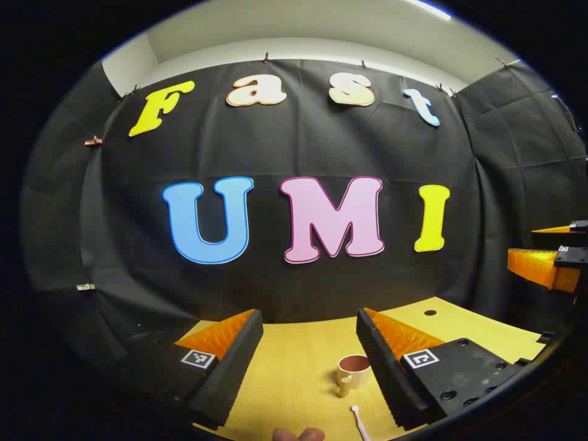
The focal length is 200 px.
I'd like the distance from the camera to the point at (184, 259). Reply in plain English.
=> The camera is 61.6 centimeters from the point at (184, 259).
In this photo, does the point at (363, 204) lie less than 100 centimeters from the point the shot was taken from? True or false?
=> True.
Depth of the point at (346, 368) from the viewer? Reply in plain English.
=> The camera is 31.3 centimeters from the point at (346, 368).
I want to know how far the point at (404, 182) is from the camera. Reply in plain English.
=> It's 63.1 centimeters away.
